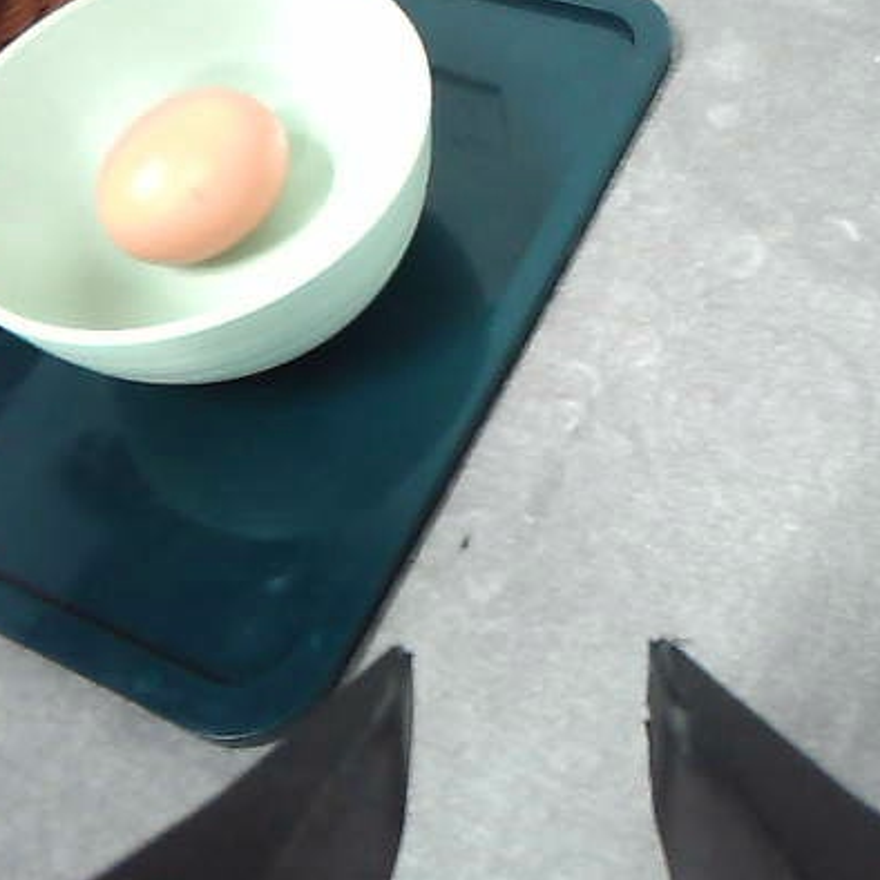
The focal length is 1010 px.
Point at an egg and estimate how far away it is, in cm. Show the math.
Position in the image: (190, 179)
Endpoints: (122, 246), (263, 106)
Size in pixels = √((263 − 122)² + (246 − 106)²) = 199 px
Physical size ≈ 5.6 cm
Depth = focal length × physical size / size in pixels = 1010 × 5.6 / 199 = 28.4 cm
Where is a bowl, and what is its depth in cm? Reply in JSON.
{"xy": [291, 30], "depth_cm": 29.7}
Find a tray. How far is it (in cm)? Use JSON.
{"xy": [197, 548], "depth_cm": 27.0}
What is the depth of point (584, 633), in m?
0.25
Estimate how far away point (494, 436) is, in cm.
27.9
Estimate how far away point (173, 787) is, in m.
0.24
